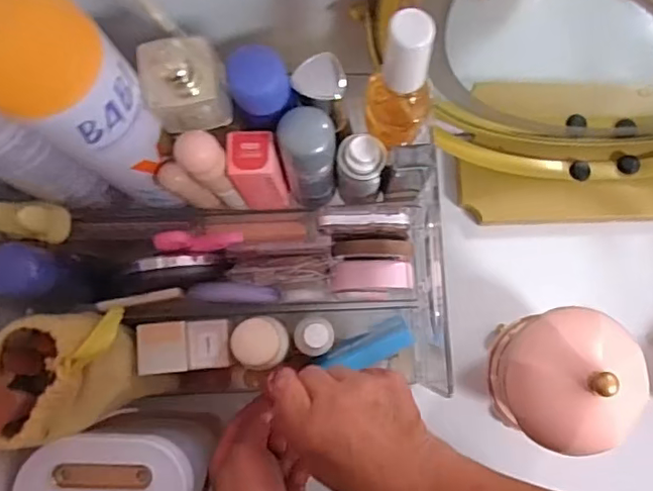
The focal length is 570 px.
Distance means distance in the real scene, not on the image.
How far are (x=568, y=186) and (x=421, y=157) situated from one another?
300 millimetres

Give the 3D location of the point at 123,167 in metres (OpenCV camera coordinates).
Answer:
(-0.118, -0.046, 0.356)

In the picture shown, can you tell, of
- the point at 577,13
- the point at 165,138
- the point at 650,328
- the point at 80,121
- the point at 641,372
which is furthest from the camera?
the point at 577,13

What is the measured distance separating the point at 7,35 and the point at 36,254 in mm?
155

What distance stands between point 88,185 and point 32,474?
8.03 inches

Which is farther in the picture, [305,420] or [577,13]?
[577,13]

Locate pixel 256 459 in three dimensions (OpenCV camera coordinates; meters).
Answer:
(-0.052, 0.162, 0.432)

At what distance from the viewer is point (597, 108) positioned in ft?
1.85

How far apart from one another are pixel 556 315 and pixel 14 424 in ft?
1.25

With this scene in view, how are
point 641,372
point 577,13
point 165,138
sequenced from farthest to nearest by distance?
point 577,13
point 641,372
point 165,138

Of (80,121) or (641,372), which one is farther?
(641,372)

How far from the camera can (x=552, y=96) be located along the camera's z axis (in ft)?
1.86

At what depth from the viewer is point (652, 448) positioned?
0.56 meters

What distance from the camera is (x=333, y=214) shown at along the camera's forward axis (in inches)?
16.02

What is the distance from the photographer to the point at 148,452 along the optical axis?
41.0cm

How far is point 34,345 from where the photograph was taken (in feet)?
1.27

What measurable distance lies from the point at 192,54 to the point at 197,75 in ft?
0.04

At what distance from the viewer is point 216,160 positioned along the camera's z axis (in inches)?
13.90

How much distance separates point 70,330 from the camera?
15.13 inches

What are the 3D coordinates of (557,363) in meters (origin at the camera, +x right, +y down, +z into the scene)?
(0.172, 0.087, 0.403)

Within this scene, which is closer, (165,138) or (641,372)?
(165,138)

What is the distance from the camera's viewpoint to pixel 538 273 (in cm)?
57.1

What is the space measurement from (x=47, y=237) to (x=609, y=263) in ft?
1.66
